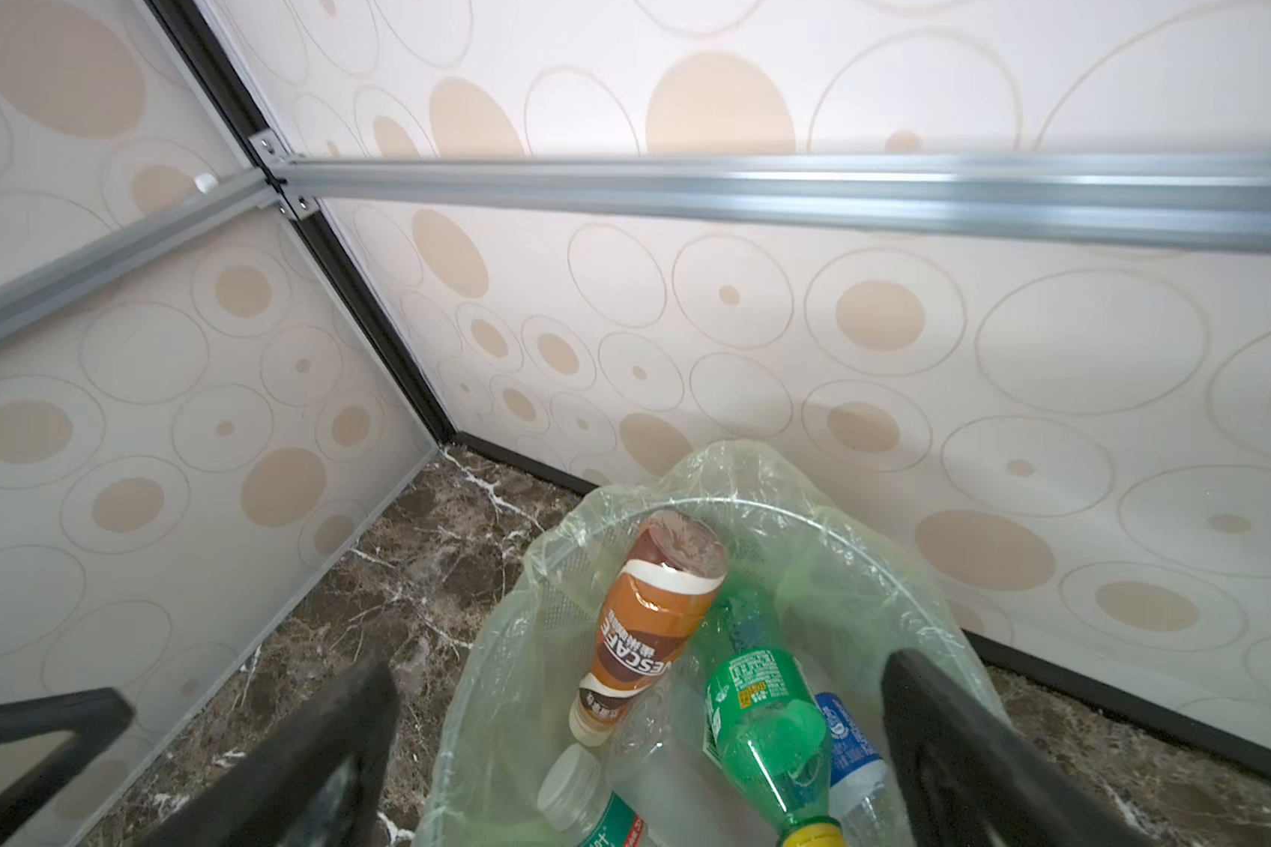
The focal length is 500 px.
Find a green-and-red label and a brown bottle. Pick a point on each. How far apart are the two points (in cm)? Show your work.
Green-and-red label: at (756, 680), depth ≈ 27.7 cm
Brown bottle: at (676, 564), depth ≈ 28.8 cm
Difference in the image plane ≈ 7.1 cm
Depth difference = 28.8 - 27.7 = 1.1 cm
Distance = √(difference in the image plane² + depth difference²) = √(7.1² + 1.1²) = 7.2 cm
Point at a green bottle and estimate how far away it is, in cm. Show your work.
Position in the image: (767, 732)
Opposite edges: (707, 747), (812, 698)
Span in pixels = √((812 - 707)² + (747 - 698)²) = 116 px
Real span ≈ 6.3 cm
Depth = focal length · real span / span in pixels = 500 · 6.3 / 116 = 27.2 cm
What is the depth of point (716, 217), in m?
0.328
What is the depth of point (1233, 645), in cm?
37.8
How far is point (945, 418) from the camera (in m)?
0.383
